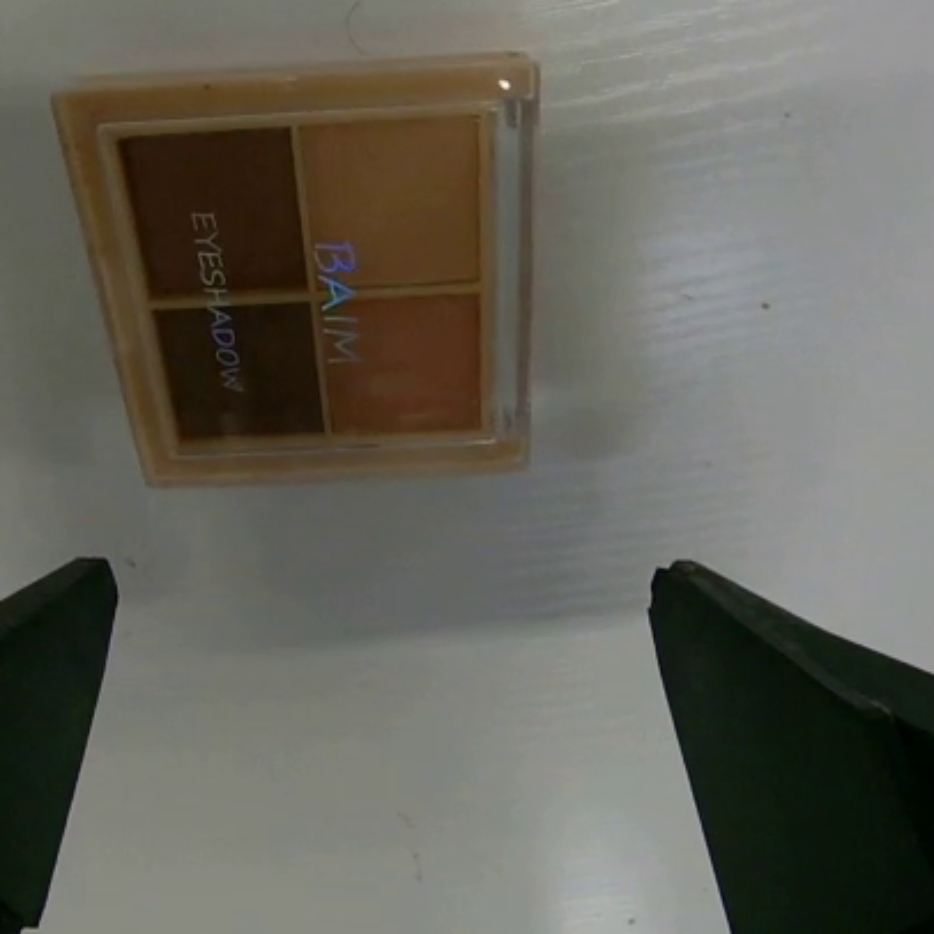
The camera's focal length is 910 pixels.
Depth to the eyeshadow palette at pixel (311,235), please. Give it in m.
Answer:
0.137
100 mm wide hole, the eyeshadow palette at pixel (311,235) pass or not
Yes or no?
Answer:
yes
